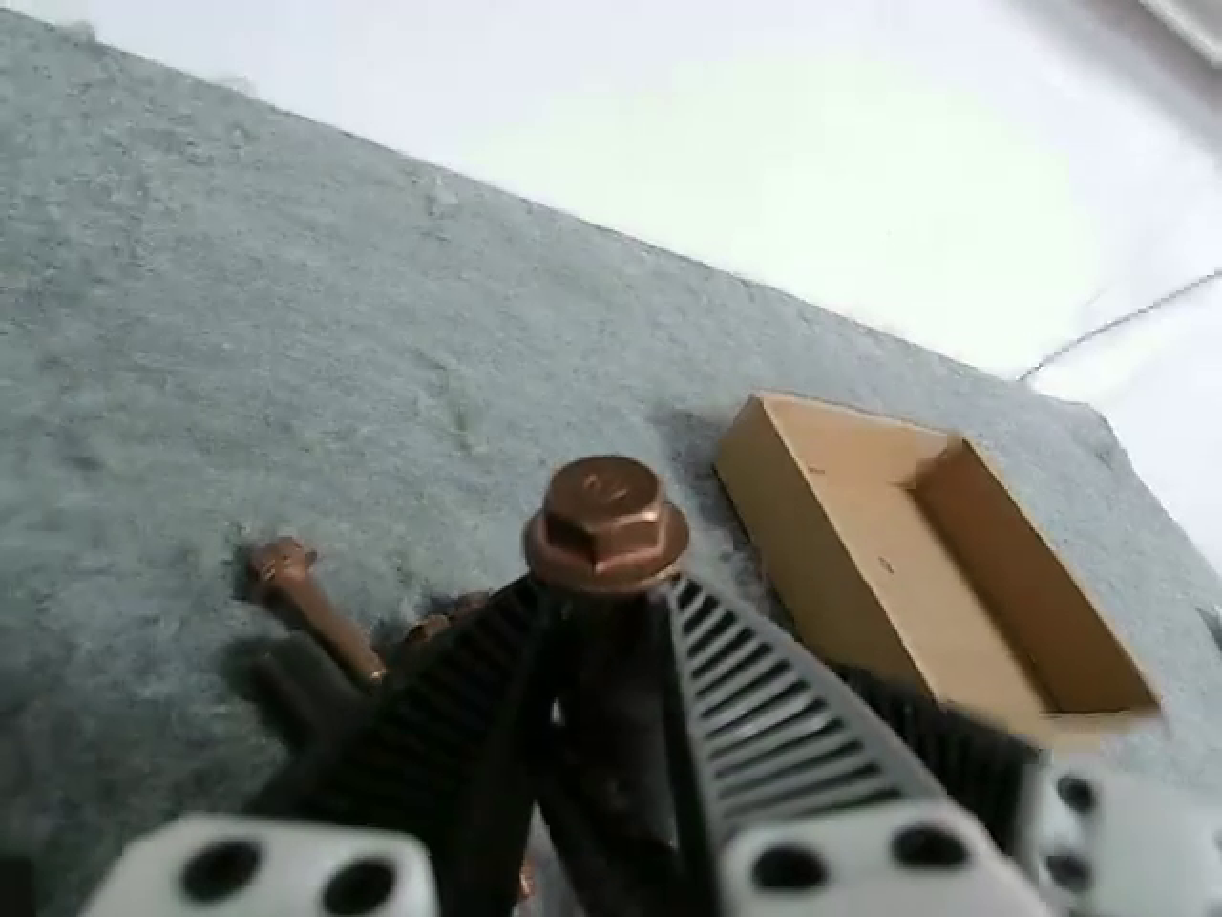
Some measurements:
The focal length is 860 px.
Q: What's the actual width across the copper bolt at (608, 522)?
A: 2.0 cm
Q: Which object, the loose bolt at (308, 598) or the copper bolt at (608, 522), has more distance to the camera?
A: the loose bolt B: the copper bolt
A: A
